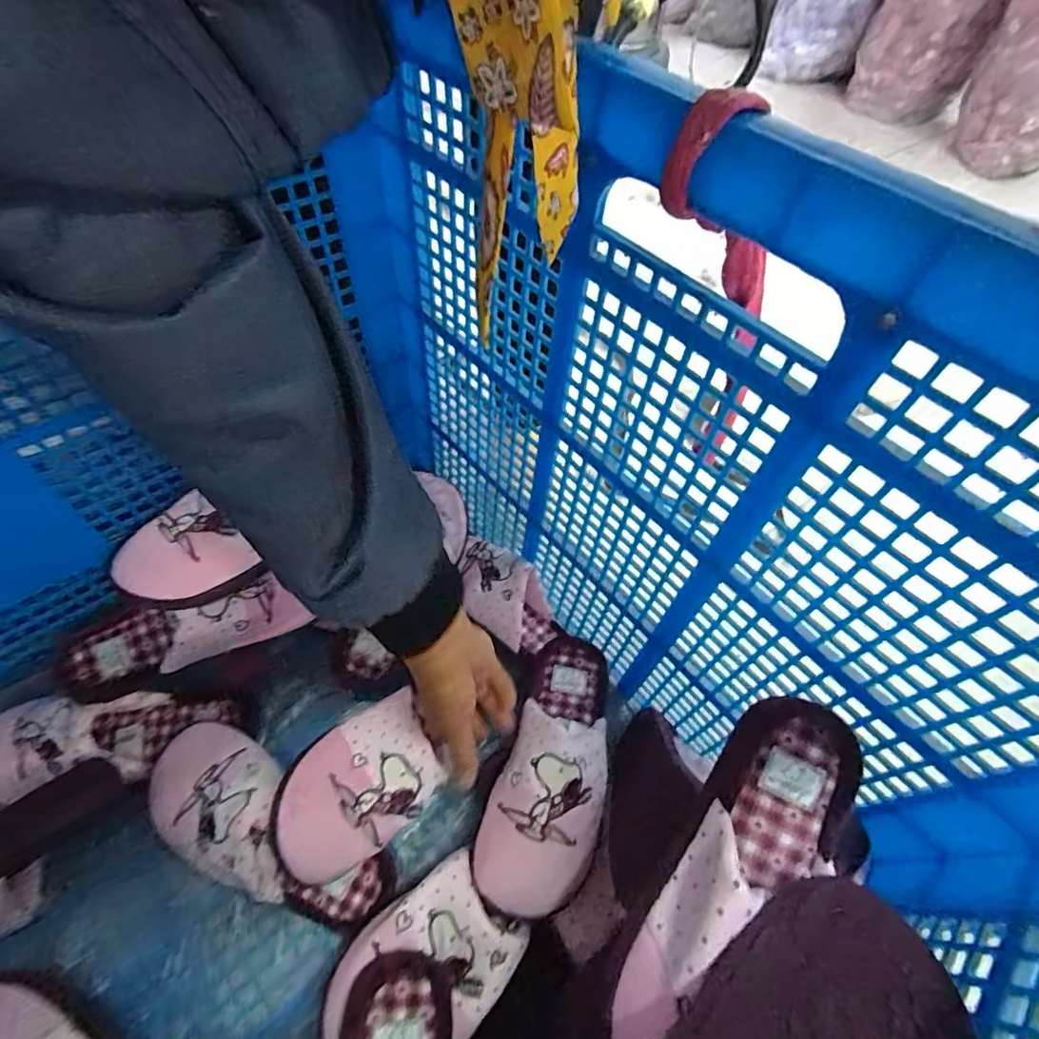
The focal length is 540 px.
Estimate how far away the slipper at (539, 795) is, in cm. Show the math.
Opposite edges: (598, 651), (509, 917)
Real span across the view ≈ 25.4 cm
Span in the image = sqrt((598 - 509)^2 + (917 - 651)^2) = 280 px
Depth = focal length * real span / span in the image = 540 * 25.4 / 280 = 49.0 cm
